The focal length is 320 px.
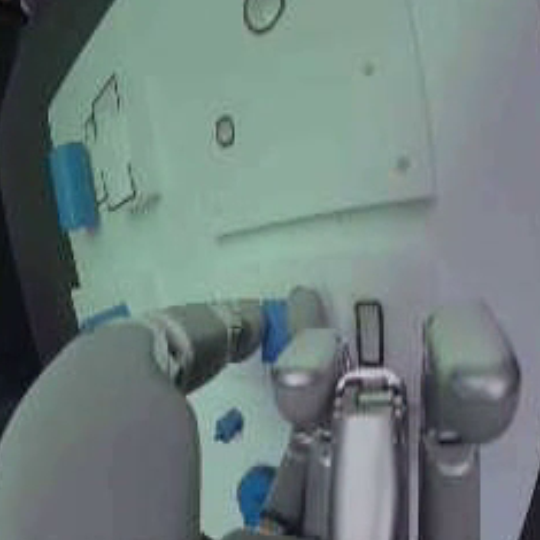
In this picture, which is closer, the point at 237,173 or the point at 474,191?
the point at 474,191

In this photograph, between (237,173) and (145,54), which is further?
(145,54)

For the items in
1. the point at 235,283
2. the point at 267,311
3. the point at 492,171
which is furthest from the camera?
the point at 235,283

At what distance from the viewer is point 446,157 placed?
4.12 inches

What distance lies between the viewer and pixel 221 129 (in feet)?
0.503

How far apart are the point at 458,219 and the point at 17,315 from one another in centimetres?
73.5

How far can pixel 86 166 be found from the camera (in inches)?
9.06

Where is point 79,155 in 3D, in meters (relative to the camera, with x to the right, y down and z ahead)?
(-0.153, -0.083, 0.226)

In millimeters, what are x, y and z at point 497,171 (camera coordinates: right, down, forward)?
(81, -32, 96)

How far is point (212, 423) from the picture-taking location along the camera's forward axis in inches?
8.30

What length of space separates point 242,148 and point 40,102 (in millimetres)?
336

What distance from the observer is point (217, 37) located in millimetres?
147

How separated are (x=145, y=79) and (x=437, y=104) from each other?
6.66 inches

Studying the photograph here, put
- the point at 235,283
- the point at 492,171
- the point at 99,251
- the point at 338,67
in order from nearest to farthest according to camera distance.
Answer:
the point at 492,171 → the point at 338,67 → the point at 235,283 → the point at 99,251

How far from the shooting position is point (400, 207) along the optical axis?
11.7 centimetres

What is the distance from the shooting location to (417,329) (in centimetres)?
11.6

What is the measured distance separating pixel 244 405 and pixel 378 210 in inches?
4.90

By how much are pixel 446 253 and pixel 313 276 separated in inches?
2.27

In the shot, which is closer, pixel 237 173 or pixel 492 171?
pixel 492 171

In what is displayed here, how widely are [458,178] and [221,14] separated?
0.409 ft

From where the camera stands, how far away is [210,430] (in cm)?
21.3

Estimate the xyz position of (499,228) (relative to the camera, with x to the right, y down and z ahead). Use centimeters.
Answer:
(8.3, -1.6, 9.7)

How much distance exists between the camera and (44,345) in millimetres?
469
